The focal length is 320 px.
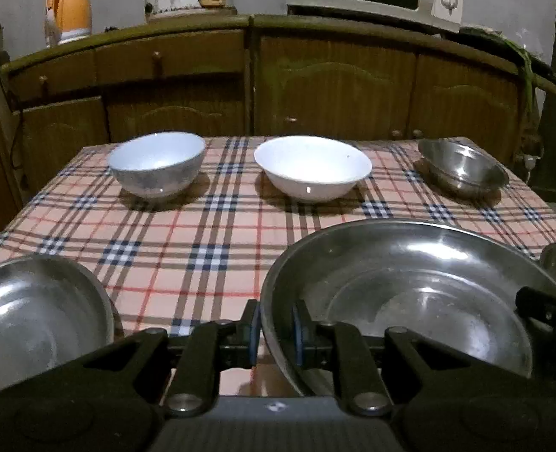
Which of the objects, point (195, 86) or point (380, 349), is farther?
point (195, 86)

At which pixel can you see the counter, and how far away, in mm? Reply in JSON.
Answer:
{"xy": [195, 235], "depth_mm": 348}

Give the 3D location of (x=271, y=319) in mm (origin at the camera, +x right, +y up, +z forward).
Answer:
(-3, -44, 144)

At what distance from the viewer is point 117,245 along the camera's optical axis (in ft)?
1.071

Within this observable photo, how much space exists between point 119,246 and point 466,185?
19.08 inches

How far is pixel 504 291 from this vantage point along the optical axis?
0.630ft

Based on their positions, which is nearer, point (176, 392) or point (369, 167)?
point (176, 392)

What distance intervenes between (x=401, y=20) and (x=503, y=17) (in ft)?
2.552

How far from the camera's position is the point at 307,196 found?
375 mm

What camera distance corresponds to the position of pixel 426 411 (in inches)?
2.02

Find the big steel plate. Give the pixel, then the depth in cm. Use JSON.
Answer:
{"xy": [407, 286], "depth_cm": 21.4}

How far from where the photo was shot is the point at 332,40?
0.616 metres

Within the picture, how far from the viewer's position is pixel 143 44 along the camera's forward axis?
0.596 m

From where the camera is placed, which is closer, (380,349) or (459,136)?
(380,349)

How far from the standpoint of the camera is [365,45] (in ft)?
2.028

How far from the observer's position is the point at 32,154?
75.0cm

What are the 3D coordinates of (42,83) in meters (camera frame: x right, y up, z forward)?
(-0.645, 0.397, 0.625)

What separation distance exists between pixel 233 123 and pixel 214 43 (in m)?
0.205

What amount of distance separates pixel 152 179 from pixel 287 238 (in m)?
0.168
